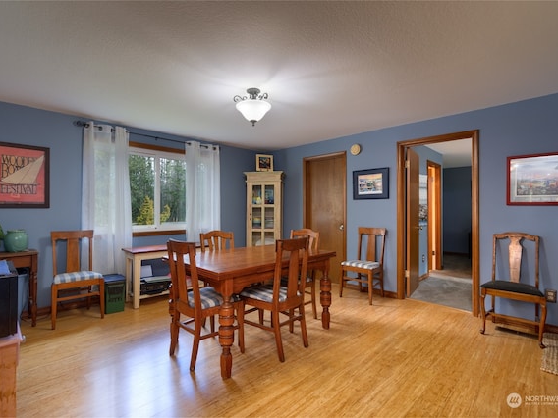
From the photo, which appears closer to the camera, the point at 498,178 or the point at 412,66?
the point at 412,66

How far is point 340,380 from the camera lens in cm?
208

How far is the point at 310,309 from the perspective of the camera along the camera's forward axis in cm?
355

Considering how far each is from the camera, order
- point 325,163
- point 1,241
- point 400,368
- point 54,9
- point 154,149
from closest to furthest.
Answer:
point 54,9 < point 400,368 < point 1,241 < point 154,149 < point 325,163

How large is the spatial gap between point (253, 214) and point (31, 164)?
10.2 ft

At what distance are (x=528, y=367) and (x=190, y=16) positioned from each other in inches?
130

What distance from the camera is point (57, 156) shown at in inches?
129

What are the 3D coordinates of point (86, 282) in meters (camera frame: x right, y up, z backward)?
(-2.01, -0.76, -3.06)

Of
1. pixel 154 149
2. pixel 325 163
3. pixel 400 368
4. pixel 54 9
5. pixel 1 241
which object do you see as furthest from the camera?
pixel 325 163

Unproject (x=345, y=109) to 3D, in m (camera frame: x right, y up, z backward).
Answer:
(0.71, 1.09, -3.32)

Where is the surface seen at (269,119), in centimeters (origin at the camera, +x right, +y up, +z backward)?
(-12, 109, -364)

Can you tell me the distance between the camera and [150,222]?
13.6 feet

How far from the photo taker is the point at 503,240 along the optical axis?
3234 mm

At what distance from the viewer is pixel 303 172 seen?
16.9 ft

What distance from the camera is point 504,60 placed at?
2.26m

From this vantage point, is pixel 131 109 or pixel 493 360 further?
pixel 131 109

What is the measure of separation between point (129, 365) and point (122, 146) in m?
2.60

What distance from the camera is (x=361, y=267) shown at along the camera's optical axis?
3866 mm

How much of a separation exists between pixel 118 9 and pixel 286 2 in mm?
911

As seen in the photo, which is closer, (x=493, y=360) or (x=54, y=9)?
(x=54, y=9)

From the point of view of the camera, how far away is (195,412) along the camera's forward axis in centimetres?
171

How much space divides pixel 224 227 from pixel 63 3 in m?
3.73

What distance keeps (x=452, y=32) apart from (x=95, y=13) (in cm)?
209
